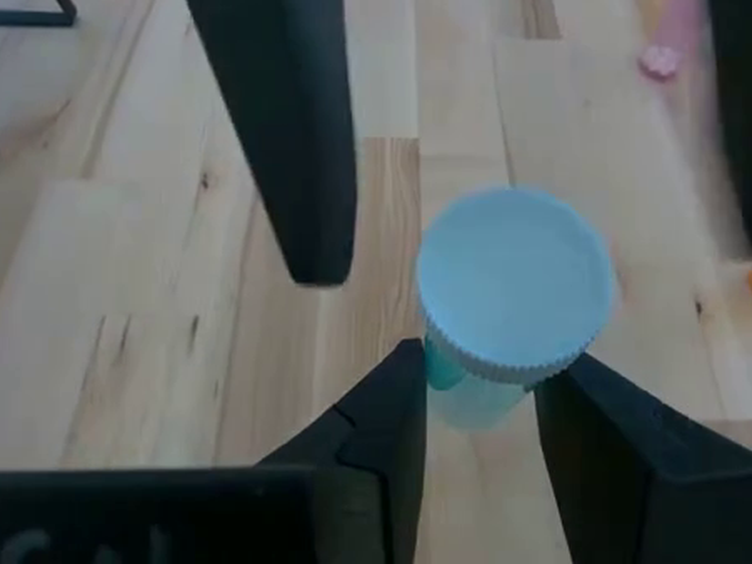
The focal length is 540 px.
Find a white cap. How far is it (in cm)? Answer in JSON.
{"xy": [516, 272], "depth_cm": 7.3}
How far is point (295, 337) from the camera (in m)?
0.222
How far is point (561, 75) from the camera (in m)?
0.308
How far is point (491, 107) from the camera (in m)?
0.293
